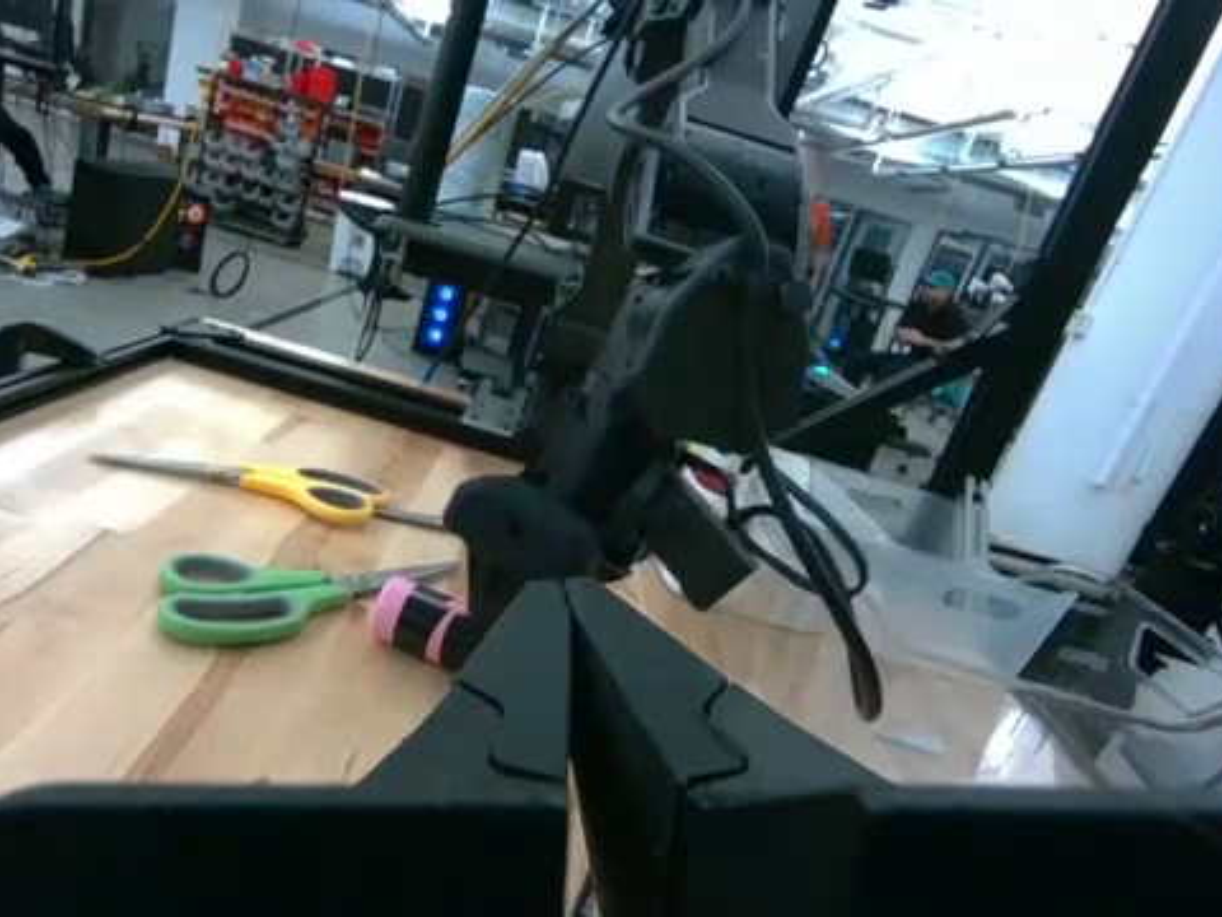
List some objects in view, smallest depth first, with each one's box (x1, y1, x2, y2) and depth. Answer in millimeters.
green scissors: [158, 553, 461, 647]; 397 mm
yellow scissors: [92, 453, 443, 530]; 547 mm

